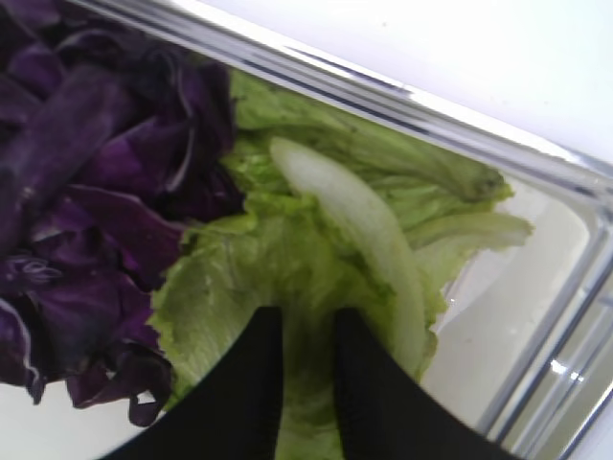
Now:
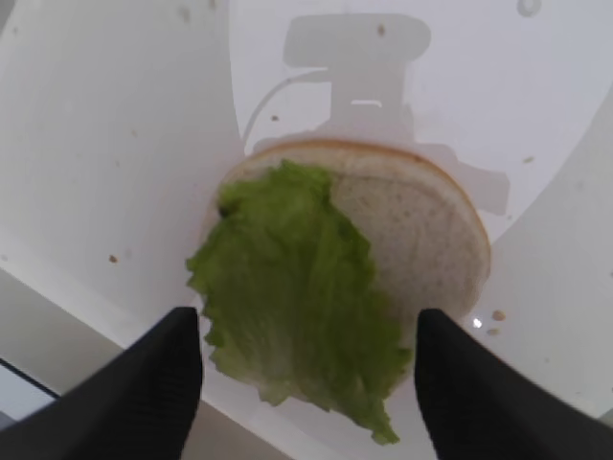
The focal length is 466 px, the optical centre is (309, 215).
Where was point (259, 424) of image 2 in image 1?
out of view
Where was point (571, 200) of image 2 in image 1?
out of view
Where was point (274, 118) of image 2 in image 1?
out of view
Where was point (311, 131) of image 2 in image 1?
out of view
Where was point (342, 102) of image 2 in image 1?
out of view
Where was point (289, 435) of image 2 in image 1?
out of view
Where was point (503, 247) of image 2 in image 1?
out of view
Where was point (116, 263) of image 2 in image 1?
out of view
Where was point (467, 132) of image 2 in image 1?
out of view
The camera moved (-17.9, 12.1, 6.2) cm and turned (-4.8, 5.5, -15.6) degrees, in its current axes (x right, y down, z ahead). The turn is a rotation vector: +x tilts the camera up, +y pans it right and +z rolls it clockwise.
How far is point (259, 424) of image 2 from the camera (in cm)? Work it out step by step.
In image 1: out of view, so can't triangulate
Depth by eye ≈ 18.3 cm
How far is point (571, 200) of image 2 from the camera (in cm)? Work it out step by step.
In image 1: out of view, so can't triangulate
Depth by eye ≈ 14.0 cm
